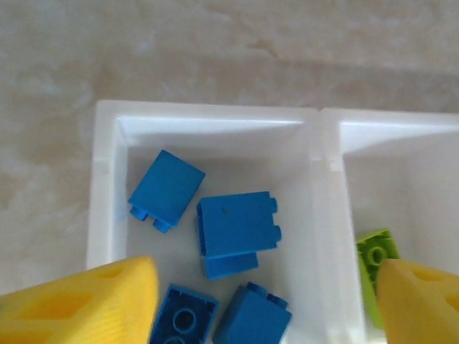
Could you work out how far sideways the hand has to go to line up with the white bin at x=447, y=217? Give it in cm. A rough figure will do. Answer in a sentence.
The lateral move that lines the hand up with the white bin at x=447, y=217 is 13 cm right.
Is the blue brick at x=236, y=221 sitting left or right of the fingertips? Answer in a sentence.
Compared with the jaws, the blue brick at x=236, y=221 is off to the left.
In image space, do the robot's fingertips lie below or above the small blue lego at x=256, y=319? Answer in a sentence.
In the frame, the robot's fingertips are above the small blue lego at x=256, y=319.
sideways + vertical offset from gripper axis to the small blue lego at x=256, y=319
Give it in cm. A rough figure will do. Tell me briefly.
Shift 1 cm left and 11 cm down.
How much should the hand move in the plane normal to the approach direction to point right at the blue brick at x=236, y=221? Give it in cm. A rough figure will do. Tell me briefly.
Go 2 cm left and 4 cm down.
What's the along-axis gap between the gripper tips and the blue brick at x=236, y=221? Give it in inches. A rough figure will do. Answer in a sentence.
The approach depth from the fingertips to the blue brick at x=236, y=221 is about 3 in.
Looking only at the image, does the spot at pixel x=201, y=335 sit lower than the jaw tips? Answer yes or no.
Yes.
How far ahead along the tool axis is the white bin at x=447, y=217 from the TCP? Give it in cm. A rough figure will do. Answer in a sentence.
In the pointing direction, the distance still to close between the jaws and the white bin at x=447, y=217 is 13 cm.
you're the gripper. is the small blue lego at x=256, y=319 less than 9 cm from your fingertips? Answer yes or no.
No
